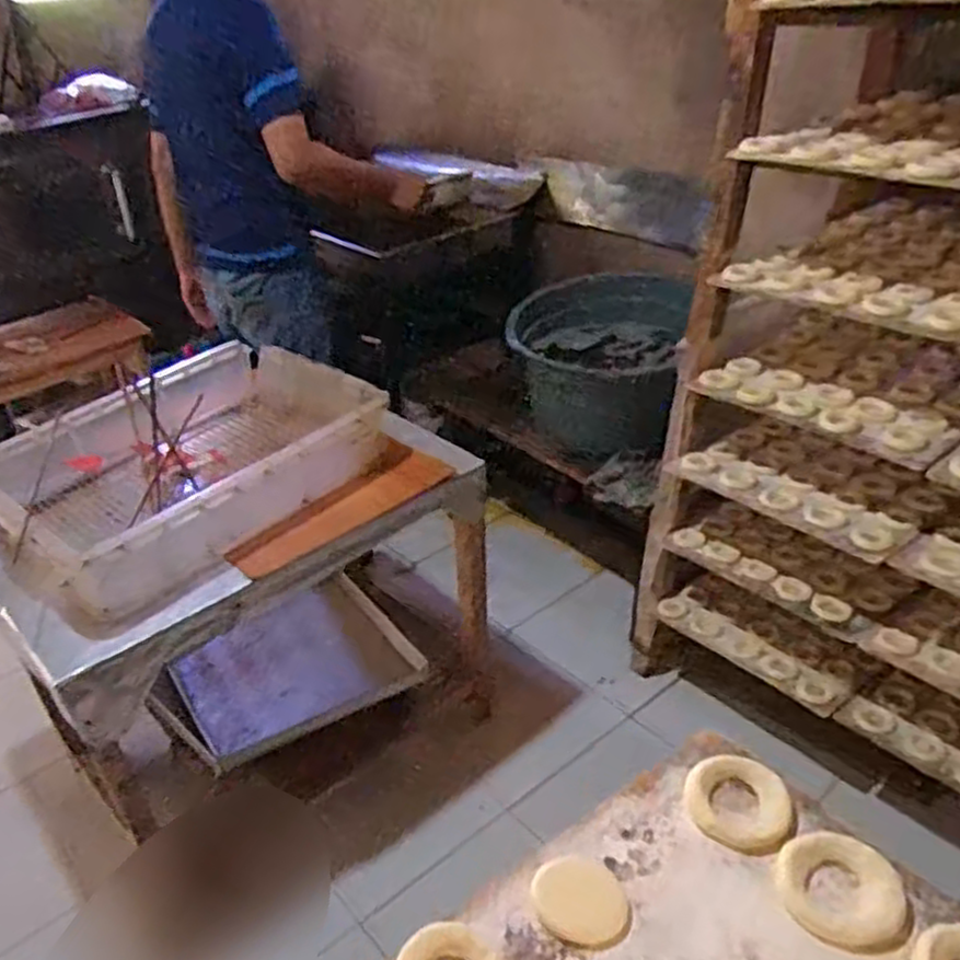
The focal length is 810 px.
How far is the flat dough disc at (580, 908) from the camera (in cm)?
62.0
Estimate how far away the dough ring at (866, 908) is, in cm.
60.6
